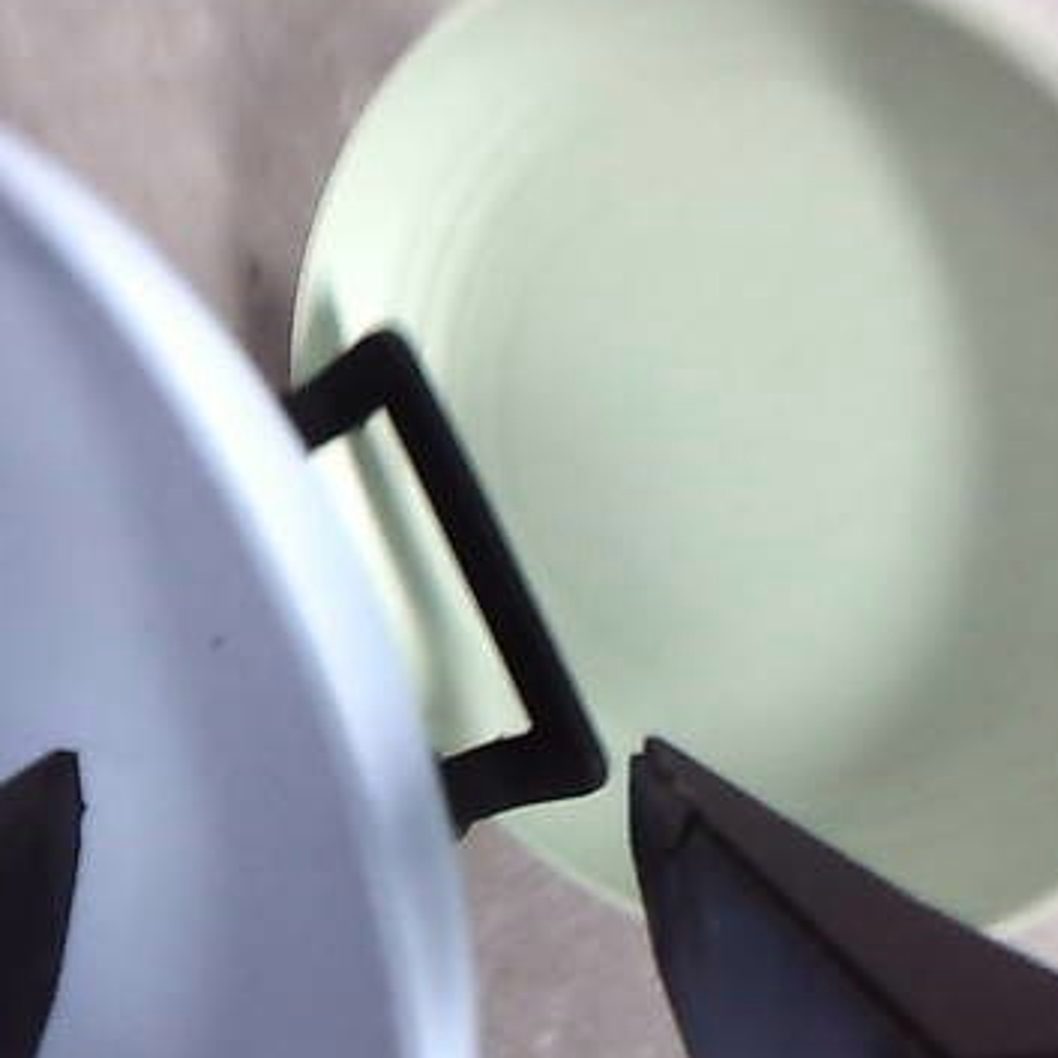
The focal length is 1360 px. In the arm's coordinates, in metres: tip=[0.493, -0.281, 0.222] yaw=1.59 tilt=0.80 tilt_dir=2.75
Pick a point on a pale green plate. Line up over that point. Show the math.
Pale green plate: pixel (837, 349)
Where the gripper would land: (127, 918)
Gap right in the image ≈ 0.115 m
Gap up in the image ≈ 0.098 m
Image right, in the arm's axes = (cos(yaw), sin(yaw)) = (cos(1.59), sin(1.59)) = (-0.019, 1.000)
Image up, in the arm's axes = (-sin(yaw), cos(yaw)) = (-1.000, -0.019)
Move = gap right × image right + gap up × image up = 0.115 × (-0.019, 1.000) + 0.098 × (-1.000, -0.019) = (-0.100, 0.113) m
Goal = tip + move = (0.493, -0.281) + (-0.100, 0.113) = (0.393, -0.168) m
Length of the move = √((-0.100)² + 0.113²) = 0.151 m
Lined up before moving (within 0.02 m)? 0.151 ≥ 0.02, so no
